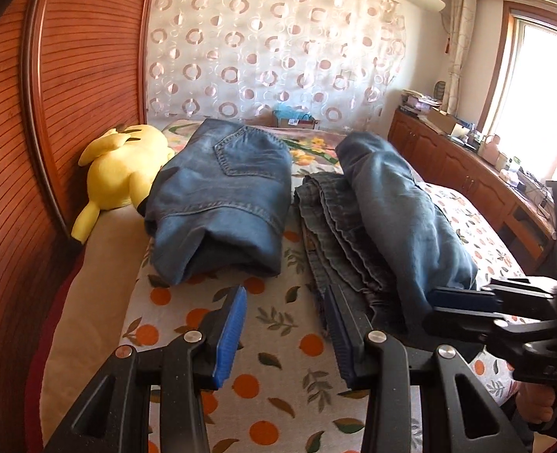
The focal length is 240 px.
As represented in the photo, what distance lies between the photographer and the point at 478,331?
0.08m

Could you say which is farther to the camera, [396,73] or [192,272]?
[396,73]

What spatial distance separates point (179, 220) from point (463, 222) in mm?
483

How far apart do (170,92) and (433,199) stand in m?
2.00

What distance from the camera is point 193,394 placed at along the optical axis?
0.05 metres

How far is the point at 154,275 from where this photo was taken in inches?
8.11

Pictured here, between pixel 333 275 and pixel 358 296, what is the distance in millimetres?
33

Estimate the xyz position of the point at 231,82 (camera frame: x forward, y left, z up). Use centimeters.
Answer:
(165.1, 38.6, 116.0)

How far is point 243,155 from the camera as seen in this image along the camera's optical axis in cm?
31.2

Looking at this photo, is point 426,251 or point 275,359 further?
point 275,359

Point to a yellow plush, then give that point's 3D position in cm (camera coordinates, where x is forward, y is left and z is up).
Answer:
(113, 175), at (47.1, 40.1, 12.6)

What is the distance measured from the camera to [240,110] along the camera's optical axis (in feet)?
5.98

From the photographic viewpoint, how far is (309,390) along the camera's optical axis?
147 mm

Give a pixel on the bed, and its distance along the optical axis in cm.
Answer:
[276, 400], 13.9 cm

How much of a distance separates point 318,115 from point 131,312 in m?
2.11

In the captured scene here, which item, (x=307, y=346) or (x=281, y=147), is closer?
(x=307, y=346)

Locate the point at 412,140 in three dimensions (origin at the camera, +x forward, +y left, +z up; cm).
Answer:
(179.1, -117.6, 77.4)

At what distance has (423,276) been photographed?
0.14 m

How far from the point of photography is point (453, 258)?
0.472ft
